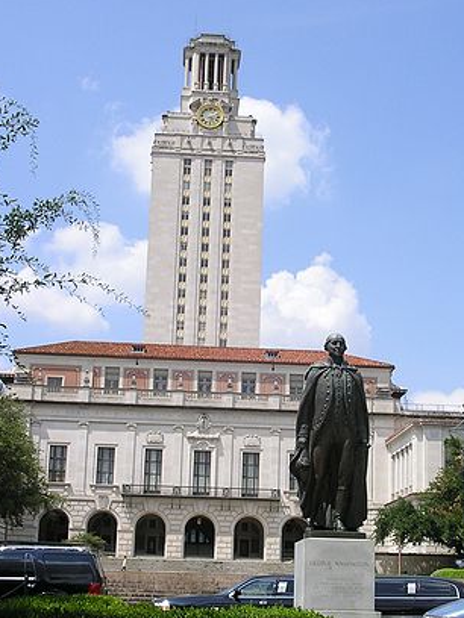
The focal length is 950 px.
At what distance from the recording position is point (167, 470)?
2778 inches

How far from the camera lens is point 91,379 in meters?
75.9

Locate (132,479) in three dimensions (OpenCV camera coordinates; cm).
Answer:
(-732, 1259, 7004)

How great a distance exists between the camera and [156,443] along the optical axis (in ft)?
233

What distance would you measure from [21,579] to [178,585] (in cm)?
1821

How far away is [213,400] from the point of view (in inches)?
2829

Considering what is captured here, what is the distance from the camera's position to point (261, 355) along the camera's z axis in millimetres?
78310

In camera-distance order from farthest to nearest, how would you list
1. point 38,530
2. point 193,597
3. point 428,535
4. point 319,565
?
point 38,530 > point 428,535 > point 193,597 > point 319,565

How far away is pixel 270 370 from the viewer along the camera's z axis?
76493 millimetres

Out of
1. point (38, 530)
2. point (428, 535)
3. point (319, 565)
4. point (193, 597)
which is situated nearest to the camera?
point (319, 565)

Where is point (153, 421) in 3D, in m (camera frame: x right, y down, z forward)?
(-5.85, 8.48, 71.29)

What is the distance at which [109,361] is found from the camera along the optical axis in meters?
76.8

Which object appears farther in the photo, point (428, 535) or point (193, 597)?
point (428, 535)

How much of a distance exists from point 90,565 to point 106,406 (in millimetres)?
49630

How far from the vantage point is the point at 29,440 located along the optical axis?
59481 mm

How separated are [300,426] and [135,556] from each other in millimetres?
57948

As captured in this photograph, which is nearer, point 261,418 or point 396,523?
point 396,523

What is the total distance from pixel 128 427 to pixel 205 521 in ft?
29.9

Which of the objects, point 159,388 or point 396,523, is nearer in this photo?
point 396,523

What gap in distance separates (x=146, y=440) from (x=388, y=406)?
1872 cm

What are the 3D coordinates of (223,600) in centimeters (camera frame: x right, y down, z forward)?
(-17, 579, 1870)

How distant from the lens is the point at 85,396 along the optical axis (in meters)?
71.3

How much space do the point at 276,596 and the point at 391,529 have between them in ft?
131
